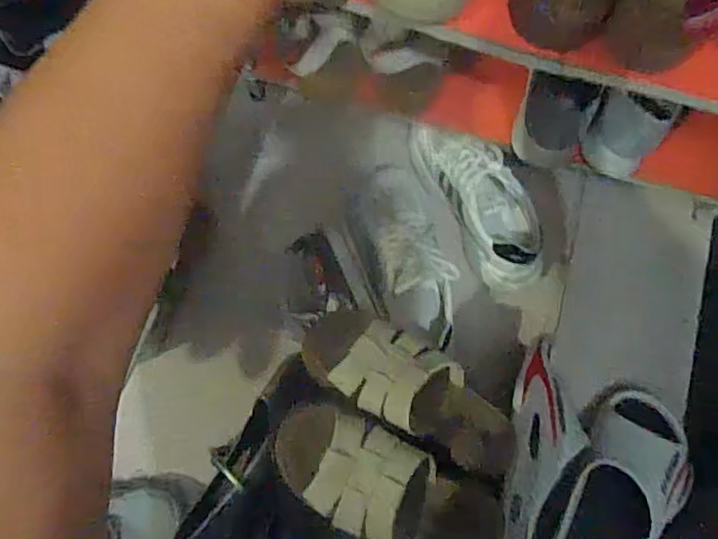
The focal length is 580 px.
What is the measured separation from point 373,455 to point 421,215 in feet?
0.955

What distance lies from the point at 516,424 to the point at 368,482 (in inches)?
7.24

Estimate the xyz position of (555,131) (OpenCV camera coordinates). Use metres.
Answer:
(0.231, -0.163, 0.675)

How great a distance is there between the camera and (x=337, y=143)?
2.547ft

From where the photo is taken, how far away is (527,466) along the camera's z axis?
0.614 m

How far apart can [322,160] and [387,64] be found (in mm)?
161

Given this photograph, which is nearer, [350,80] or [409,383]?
[409,383]

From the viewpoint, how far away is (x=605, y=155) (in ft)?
2.198

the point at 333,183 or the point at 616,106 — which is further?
the point at 333,183

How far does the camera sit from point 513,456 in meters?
0.613

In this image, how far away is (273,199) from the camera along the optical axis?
0.769 metres

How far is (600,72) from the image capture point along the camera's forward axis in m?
0.516

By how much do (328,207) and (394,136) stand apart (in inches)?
5.13

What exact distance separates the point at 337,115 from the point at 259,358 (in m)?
0.335

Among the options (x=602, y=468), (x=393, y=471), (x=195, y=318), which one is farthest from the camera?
(x=195, y=318)

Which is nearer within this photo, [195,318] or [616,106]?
[616,106]

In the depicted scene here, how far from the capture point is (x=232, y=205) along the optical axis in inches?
29.54

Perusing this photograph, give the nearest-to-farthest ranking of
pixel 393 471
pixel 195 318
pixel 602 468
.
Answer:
pixel 393 471
pixel 602 468
pixel 195 318

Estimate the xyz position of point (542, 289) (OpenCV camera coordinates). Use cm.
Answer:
(24.4, 2.6, 76.3)

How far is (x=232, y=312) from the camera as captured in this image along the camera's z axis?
2.462 ft

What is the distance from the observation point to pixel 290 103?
74.9 cm

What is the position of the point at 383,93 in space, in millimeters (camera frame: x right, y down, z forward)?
(32, -231, 757)

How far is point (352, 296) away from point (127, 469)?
34.3 cm
